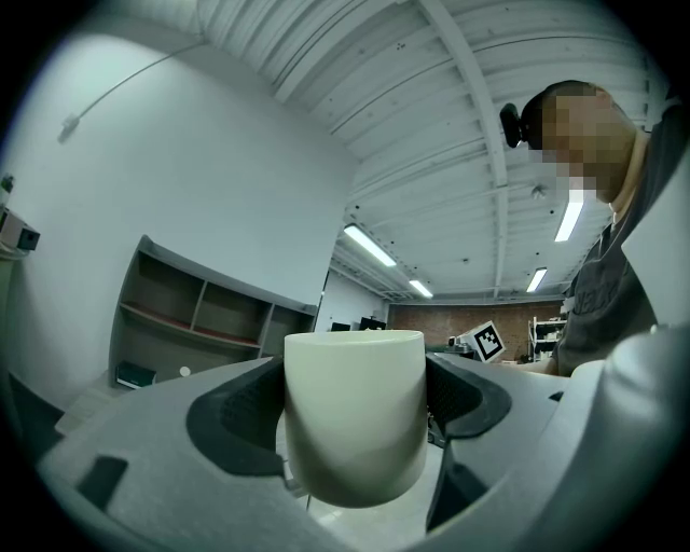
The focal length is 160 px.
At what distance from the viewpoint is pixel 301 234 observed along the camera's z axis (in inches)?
40.66

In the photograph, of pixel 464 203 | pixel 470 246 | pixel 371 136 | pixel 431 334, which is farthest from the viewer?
pixel 431 334

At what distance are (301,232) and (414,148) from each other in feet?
4.524

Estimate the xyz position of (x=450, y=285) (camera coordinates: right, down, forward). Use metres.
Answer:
(2.812, 0.253, 4.084)

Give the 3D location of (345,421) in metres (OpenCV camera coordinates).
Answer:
(-0.001, 0.062, 0.056)

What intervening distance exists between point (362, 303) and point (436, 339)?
2.563 m

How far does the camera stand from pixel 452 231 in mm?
2249

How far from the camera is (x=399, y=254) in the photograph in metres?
3.318

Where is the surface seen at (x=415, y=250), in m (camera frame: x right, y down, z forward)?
(1.308, -0.496, 3.020)

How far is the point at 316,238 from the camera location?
111.8 centimetres

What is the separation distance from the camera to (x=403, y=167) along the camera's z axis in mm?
1507

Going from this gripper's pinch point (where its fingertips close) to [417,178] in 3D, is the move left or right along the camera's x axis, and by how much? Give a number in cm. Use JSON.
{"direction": "right", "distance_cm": 77.2}

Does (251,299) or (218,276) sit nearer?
(218,276)

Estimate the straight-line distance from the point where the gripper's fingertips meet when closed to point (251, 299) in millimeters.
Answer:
851

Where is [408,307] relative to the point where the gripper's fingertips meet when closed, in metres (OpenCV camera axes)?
(2.117, 1.081, 5.447)

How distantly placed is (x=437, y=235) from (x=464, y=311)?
3244 mm

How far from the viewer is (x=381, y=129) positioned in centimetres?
119.6

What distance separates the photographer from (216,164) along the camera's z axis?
641 mm

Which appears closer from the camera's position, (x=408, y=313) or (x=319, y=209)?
(x=319, y=209)

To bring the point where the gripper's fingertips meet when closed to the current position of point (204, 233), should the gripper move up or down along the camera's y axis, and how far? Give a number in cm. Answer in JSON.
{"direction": "up", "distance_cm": 26.1}

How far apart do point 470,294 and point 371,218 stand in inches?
155.62

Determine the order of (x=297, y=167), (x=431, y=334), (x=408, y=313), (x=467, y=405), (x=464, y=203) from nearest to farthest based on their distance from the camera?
(x=467, y=405), (x=297, y=167), (x=464, y=203), (x=431, y=334), (x=408, y=313)

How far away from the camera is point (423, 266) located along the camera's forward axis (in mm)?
3522

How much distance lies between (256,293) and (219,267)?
227 mm

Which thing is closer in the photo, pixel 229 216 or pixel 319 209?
pixel 229 216

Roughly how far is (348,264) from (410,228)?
1.896m

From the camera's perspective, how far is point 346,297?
15.184 feet
